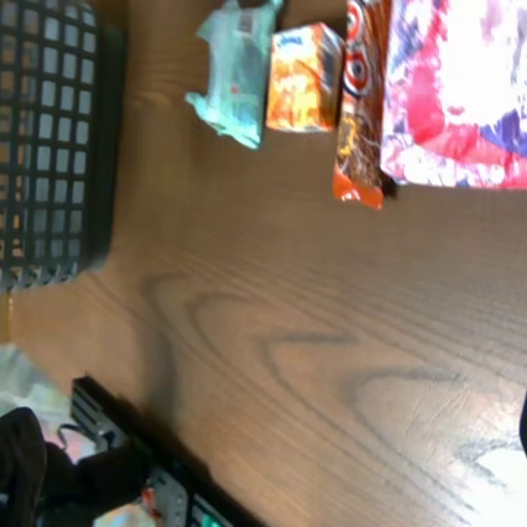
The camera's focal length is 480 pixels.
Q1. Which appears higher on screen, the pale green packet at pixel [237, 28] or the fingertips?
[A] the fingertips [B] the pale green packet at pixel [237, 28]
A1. B

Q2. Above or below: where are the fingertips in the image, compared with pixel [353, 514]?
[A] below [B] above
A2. B

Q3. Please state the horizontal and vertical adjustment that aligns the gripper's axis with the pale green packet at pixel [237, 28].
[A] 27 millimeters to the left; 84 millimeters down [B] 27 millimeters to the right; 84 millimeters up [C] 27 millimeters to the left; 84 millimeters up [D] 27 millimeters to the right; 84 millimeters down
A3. C

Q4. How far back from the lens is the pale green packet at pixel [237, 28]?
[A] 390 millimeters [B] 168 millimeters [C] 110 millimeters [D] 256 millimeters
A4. A

